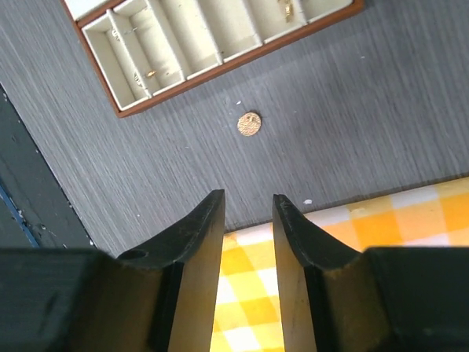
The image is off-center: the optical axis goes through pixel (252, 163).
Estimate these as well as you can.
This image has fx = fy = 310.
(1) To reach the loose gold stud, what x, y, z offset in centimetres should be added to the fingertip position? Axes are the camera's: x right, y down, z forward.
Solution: (0.1, -4.3, 4.5)
